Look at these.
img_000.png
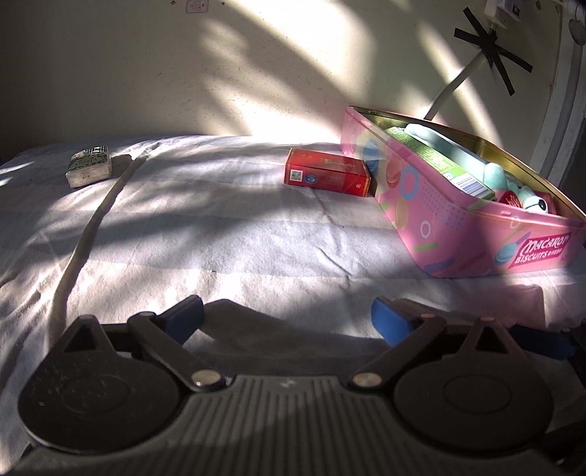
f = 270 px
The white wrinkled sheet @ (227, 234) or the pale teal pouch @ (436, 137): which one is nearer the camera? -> white wrinkled sheet
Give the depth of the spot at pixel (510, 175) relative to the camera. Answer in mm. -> 330
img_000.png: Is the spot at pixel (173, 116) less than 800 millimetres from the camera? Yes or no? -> yes
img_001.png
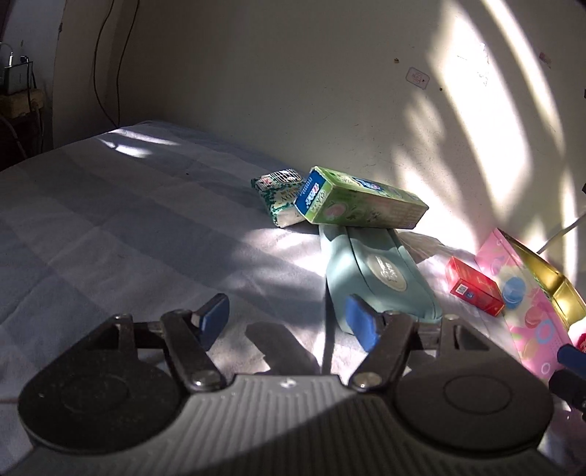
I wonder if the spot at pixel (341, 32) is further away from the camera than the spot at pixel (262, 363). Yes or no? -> yes
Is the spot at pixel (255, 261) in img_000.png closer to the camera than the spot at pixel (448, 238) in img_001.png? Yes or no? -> yes
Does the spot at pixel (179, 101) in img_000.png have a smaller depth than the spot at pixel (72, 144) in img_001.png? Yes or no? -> no
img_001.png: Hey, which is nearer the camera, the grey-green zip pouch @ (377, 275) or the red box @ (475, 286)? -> grey-green zip pouch
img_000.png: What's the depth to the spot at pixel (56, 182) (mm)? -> 261
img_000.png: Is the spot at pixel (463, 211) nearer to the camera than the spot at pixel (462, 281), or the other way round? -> spot at pixel (463, 211)
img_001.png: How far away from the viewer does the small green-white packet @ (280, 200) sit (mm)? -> 282
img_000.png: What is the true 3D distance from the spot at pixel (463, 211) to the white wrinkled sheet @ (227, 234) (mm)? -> 176
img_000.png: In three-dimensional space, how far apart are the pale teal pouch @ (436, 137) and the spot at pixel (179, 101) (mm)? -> 403
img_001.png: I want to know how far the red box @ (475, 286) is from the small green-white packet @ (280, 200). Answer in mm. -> 256
